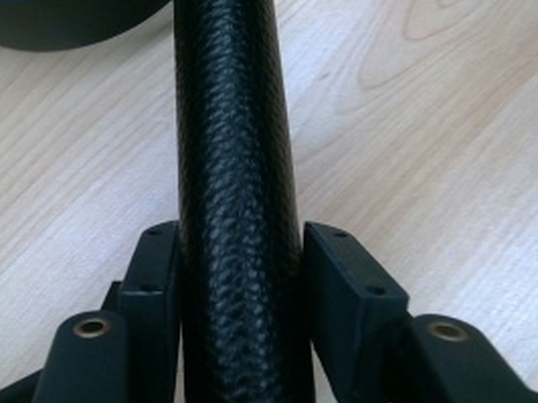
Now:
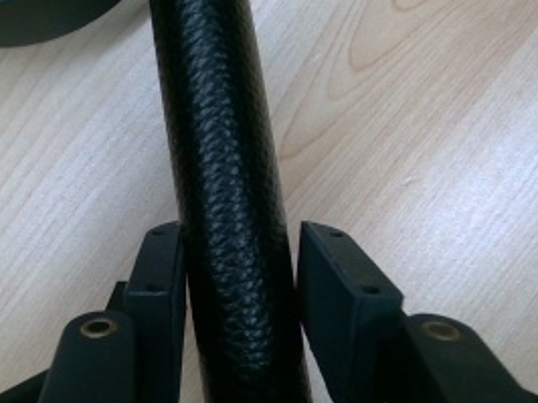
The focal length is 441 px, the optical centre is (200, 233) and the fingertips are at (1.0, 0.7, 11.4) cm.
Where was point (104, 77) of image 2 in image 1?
[121, 82]
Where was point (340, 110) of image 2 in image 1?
[348, 125]
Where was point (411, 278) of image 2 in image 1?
[421, 294]
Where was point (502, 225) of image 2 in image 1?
[518, 248]
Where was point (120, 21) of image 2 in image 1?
[144, 36]
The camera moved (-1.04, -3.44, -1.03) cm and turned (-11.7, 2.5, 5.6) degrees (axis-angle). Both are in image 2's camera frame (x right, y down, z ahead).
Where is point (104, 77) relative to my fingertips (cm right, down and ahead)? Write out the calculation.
Match in image 1: (121, 82)
Lens distortion: small
Corrected for the turn = (121, 82) rotated by (11.7, -2.5, -5.6) degrees = (71, -19)
Disparity in y = -19 − 77 = -96 px
Pixels from centre = -19 − 233 = -252 px
Depth = (focal length × move down − pixels from centre × move ahead) ÷ disparity = (441 × (-3.44) − (-252) × (-1.03)) ÷ (-96) = (-1517.04 − 259.56) ÷ (-96) = -1776.6 ÷ (-96) = 18.5 cm
Right of the camera = (x − centre x) × depth ÷ focal length = (104 − 200) × 18.5 ÷ 441 = -4.0 cm
Down from the camera = (y − centre y) × depth ÷ focal length = (77 − 233) × 18.5 ÷ 441 = -6.5 cm
From the fingertips = (right, down, depth) − fingertips = (-4.0, -6.5, 18.5) − (1.0, 0.7, 11.4) = (-5.0, -7.2, 7.1) cm
If I closed now, would that point be between the fingertips? no
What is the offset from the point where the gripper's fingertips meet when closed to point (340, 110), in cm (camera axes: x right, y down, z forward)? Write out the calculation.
Match in image 1: (348, 125)
Lens distortion: small
Corrected for the turn = (348, 125) rotated by (11.7, -2.5, -5.6) degrees = (321, 11)
Disparity in y = 11 − 110 = -99 px
Pixels from centre = 11 − 233 = -222 px
Depth = (focal length × move down − pixels from centre × move ahead) ÷ disparity = (441 × (-3.44) − (-222) × (-1.03)) ÷ (-99) = (-1517.04 − 228.66) ÷ (-99) = -1745.7 ÷ (-99) = 17.6 cm
Right of the camera = (x − centre x) × depth ÷ focal length = (340 − 200) × 17.6 ÷ 441 = 5.6 cm
Down from the camera = (y − centre y) × depth ÷ focal length = (110 − 233) × 17.6 ÷ 441 = -4.9 cm
From the fingertips = (right, down, depth) − fingertips = (5.6, -4.9, 17.6) − (1.0, 0.7, 11.4) = (4.6, -5.6, 6.2) cm
If I closed now, would that point be between the fingertips? no
